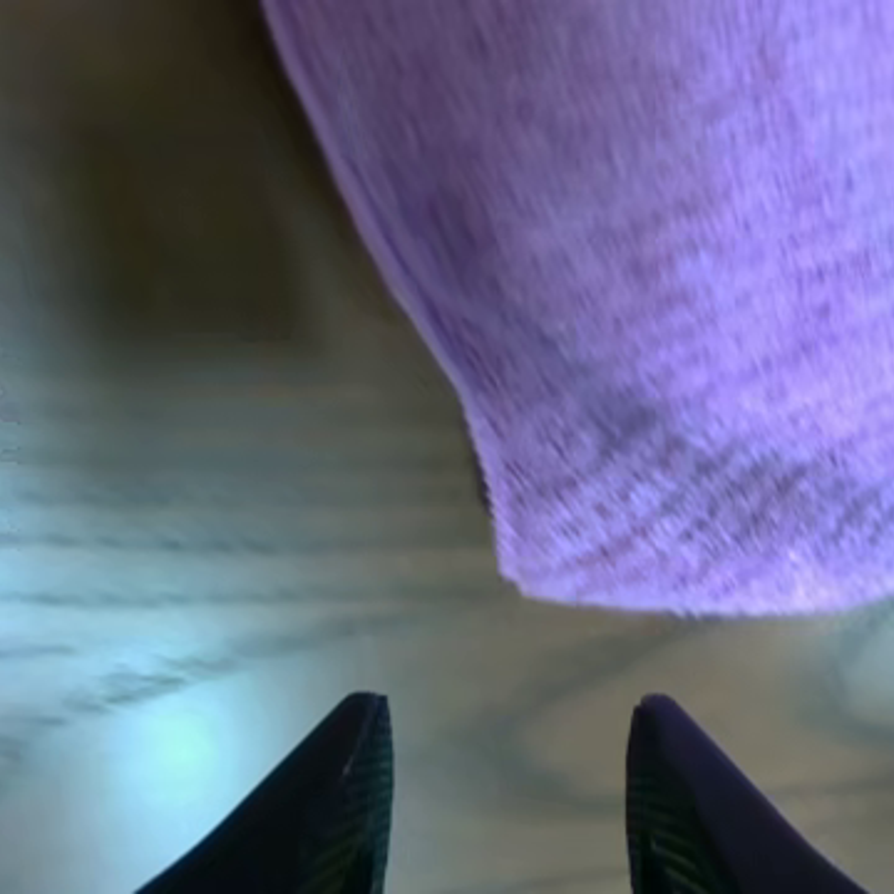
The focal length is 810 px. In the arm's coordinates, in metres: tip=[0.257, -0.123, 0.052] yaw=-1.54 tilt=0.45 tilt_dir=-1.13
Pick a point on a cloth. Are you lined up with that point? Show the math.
Cloth: pixel (830, 257)
Where the gripper would land: (357, 539)
Gap right in the image ≈ 0.107 m
Gap up in the image ≈ 0.050 m
Image right, in the arm's axes = (cos(yaw), sin(yaw)) = (cos(-1.54), sin(-1.54)) = (0.031, -1.000)
Image up, in the arm's axes = (-sin(yaw), cos(yaw)) = (1.000, 0.031)
Move = gap right · image right + gap up · image up = 0.107 · (0.031, -1.000) + 0.050 · (1.000, 0.031) = (0.053, -0.105) m
Goal = tip + move = (0.257, -0.123) + (0.053, -0.105) = (0.310, -0.228) m
Distance to move = √(0.053² + (-0.105)²) = 0.118 m
Lined up (within 0.02 m)? 0.118 ≥ 0.02, so no
